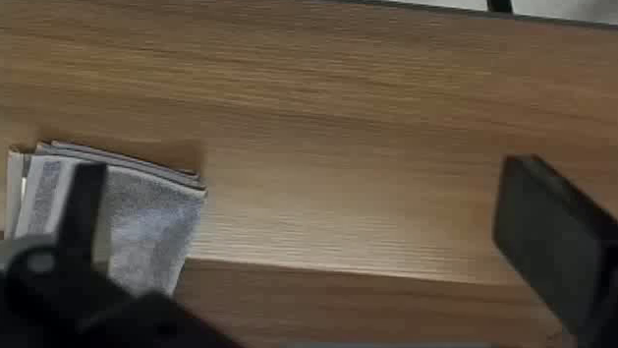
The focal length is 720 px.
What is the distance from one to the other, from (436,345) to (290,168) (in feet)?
0.910

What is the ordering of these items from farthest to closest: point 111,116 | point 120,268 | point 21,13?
1. point 120,268
2. point 111,116
3. point 21,13

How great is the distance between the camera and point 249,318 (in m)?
0.772

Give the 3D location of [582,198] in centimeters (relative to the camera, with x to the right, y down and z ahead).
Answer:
(5.1, 0.4, 14.8)

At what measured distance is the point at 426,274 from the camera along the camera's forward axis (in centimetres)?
76.6

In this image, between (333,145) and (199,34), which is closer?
(199,34)

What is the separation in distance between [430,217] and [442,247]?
39 mm

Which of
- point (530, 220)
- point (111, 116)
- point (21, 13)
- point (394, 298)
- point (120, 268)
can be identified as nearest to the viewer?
point (530, 220)

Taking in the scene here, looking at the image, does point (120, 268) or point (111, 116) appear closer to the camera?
point (111, 116)

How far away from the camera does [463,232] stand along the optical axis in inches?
29.22

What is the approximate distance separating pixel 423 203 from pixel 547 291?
56.6 cm

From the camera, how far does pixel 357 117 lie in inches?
25.87

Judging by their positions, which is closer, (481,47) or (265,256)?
(481,47)

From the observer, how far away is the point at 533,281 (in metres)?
0.160

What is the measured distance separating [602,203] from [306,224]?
0.280 m

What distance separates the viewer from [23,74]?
1.938 feet

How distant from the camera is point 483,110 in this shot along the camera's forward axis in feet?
2.200

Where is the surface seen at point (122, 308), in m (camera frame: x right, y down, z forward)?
(-0.025, 0.018, 0.094)

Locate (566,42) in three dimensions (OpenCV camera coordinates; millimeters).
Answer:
(214, -112, 646)

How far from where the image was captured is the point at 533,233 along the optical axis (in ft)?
0.519

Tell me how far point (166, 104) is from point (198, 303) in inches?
9.19

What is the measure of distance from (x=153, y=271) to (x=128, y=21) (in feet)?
0.826

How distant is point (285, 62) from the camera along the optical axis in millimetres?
619
